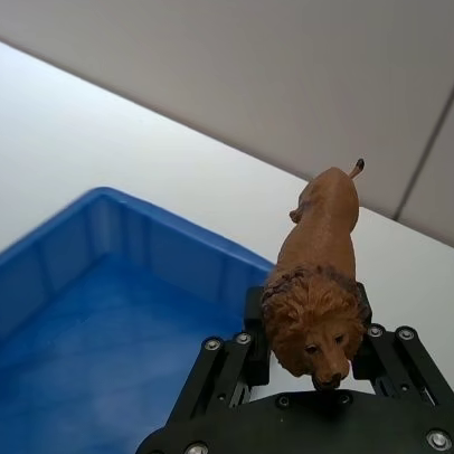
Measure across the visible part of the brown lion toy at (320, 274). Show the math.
True size: about 2.8 cm
Edges: (270, 276), (355, 273)
Apparent size = sqrt((355 - 270)^2 + (276 - 273)^2) = 85 px
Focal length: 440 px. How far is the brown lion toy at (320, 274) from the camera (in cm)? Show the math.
Depth = focal length * true size / apparent size = 440 * 2.8 / 85 = 14.5 cm
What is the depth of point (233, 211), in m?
0.481
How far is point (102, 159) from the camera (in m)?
0.505
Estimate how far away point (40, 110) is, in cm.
55.3
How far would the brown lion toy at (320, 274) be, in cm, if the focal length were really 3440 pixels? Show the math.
Depth = focal length * true size / apparent size = 3440 * 2.8 / 85 = 113.3 cm
